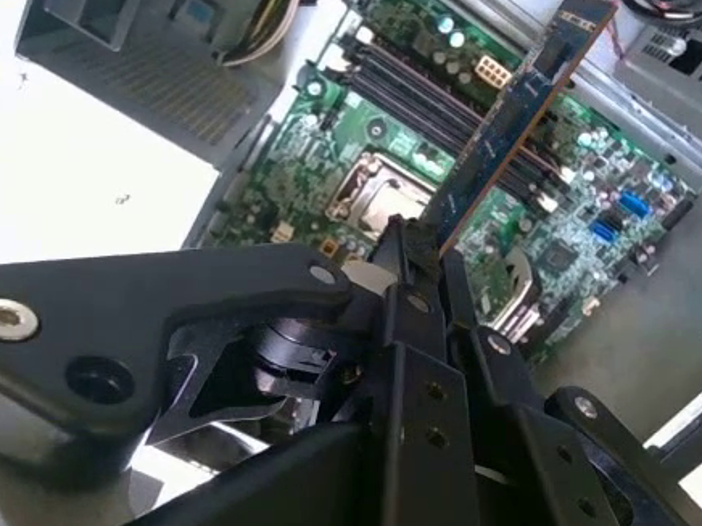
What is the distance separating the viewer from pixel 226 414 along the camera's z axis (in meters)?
0.102

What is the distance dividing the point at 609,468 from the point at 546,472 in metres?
0.024

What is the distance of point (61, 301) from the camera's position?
7.7 centimetres

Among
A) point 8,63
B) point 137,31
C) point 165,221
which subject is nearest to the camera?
point 8,63

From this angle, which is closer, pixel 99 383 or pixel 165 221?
pixel 99 383

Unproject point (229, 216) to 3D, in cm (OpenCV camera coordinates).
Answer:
(-7.9, -3.0, 42.5)

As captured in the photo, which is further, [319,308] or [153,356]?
[319,308]

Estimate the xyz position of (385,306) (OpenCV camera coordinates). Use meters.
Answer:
(0.007, 0.008, 0.117)

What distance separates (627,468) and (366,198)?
1.050ft

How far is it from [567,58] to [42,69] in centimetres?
19.3

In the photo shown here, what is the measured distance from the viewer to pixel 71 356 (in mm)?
70

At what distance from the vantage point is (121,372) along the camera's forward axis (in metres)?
0.072

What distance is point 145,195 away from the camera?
26.4 centimetres

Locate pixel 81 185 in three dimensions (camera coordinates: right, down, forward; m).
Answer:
(-0.107, -0.031, 0.264)

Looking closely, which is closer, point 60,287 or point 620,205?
point 60,287

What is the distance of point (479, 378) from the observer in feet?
0.360

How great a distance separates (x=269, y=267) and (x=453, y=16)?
0.975 ft

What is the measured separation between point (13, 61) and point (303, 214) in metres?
0.207

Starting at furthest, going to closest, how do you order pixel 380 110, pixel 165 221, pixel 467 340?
pixel 380 110
pixel 165 221
pixel 467 340

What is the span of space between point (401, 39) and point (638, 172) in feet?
0.550

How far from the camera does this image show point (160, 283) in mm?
88

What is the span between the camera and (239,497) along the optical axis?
68 millimetres

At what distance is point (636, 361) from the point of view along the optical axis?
14.51 inches
